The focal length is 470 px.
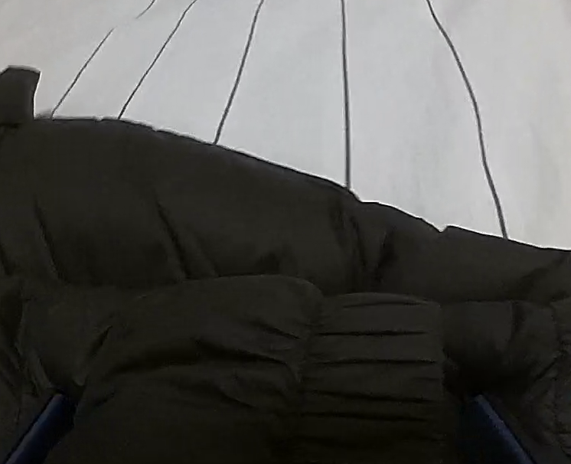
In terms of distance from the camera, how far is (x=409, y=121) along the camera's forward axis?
0.666ft

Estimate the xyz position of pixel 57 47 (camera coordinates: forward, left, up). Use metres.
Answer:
(0.342, 0.188, 0.157)

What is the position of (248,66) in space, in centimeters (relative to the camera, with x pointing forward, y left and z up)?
(26.1, 2.1, 9.6)

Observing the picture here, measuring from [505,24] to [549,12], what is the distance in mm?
55

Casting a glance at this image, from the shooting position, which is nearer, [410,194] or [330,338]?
[330,338]

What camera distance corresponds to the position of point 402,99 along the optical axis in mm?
214

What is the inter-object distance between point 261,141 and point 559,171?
5.09 inches

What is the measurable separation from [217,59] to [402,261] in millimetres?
196

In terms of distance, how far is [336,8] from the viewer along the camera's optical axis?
0.299 meters

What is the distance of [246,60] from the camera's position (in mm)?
266

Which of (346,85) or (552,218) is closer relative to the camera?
(552,218)

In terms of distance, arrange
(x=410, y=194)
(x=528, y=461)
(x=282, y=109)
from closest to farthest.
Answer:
(x=528, y=461)
(x=410, y=194)
(x=282, y=109)

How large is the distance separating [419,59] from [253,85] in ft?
0.296

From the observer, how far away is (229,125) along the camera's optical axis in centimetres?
22.3

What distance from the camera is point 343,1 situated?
12.08 inches

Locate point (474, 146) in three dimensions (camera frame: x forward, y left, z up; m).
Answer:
(0.187, -0.079, 0.037)

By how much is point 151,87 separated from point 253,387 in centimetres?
21.6

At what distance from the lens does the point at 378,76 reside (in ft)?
0.758

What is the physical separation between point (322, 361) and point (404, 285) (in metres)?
0.039

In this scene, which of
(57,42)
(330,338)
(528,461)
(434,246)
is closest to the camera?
(528,461)

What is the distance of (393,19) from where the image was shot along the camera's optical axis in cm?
27.5

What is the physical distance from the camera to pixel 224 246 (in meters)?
0.140
